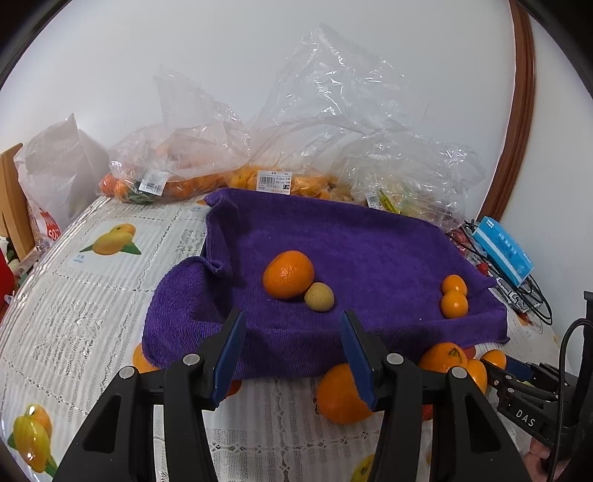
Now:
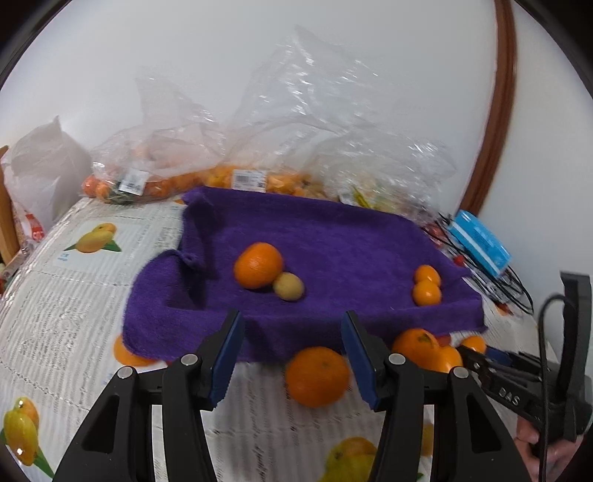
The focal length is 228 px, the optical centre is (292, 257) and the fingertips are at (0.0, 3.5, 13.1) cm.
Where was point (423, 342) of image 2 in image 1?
[452, 357]
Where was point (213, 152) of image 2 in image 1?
[237, 152]
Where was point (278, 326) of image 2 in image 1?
[307, 338]
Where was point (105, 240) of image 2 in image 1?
[124, 242]
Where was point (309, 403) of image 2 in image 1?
[338, 419]
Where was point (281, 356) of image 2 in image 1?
[311, 370]
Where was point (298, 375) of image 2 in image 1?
[330, 392]
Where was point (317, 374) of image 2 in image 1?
[346, 388]
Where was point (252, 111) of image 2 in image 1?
[279, 111]
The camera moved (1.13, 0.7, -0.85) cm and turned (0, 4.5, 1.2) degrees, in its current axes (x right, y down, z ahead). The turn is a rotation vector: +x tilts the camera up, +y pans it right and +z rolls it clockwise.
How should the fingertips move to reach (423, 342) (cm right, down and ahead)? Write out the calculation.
Same point in image 1: (452, 357)
Lens distortion: too large to triangulate
Estimated depth ≈ 14.7 cm
Right of the camera ≈ 10.1 cm
Down from the camera ≈ 6.6 cm
Offset = (right, down, depth) − fingertips = (10.1, 6.6, 14.7) − (0.0, 3.5, 13.1) = (10.1, 3.1, 1.6) cm
Between the fingers? no
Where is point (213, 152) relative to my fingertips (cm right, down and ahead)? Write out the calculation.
Same point in image 1: (237, 152)
Lens distortion: too large to triangulate
Estimated depth ≈ 24.2 cm
Right of the camera ≈ -9.6 cm
Down from the camera ≈ -12.7 cm
Offset = (right, down, depth) − fingertips = (-9.6, -12.7, 24.2) − (0.0, 3.5, 13.1) = (-9.6, -16.2, 11.1) cm
Between the fingers? no
